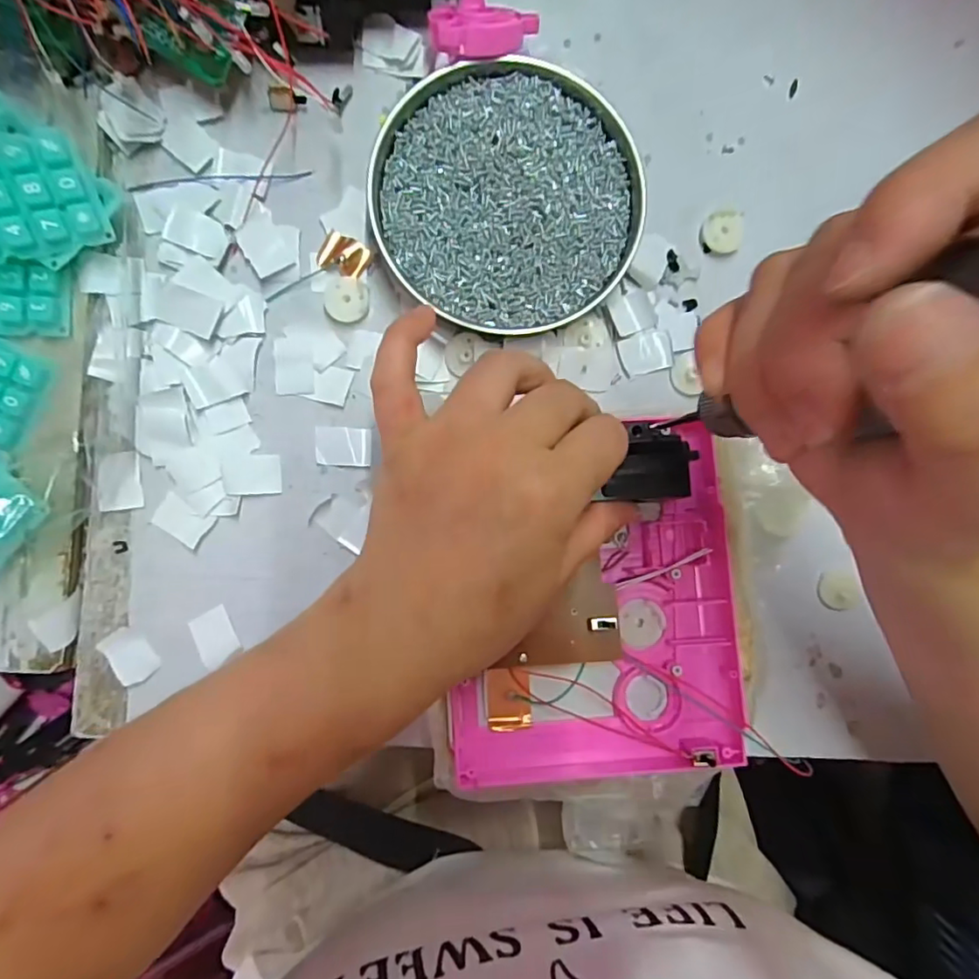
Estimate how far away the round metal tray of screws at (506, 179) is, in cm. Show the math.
Endpoints: (509, 55), (509, 337)
Real span ≈ 14.7 cm
Span in pixels = 337 − 55 = 282 px
Focal length ≈ 560 px
Distance = focal length × real span ÷ span in pixels = 560 × 14.7 ÷ 282 = 29.2 cm
